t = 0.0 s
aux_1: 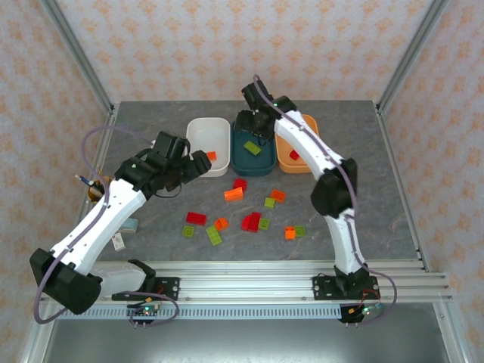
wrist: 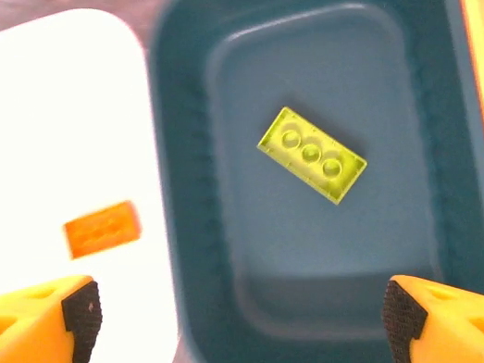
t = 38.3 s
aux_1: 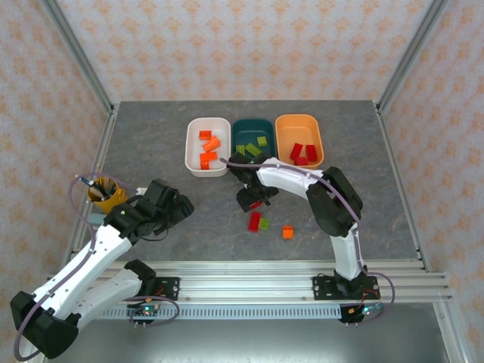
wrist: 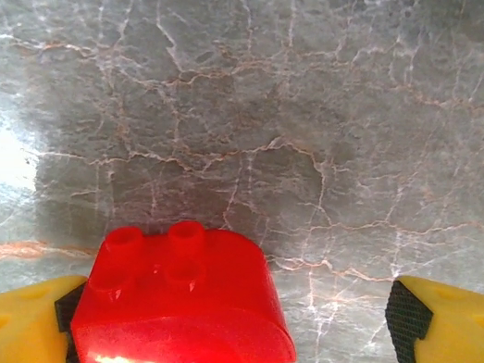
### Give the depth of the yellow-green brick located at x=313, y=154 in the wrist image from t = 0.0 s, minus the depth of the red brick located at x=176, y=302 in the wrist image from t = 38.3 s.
15.6cm

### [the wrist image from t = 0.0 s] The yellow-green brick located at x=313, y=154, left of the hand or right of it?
right

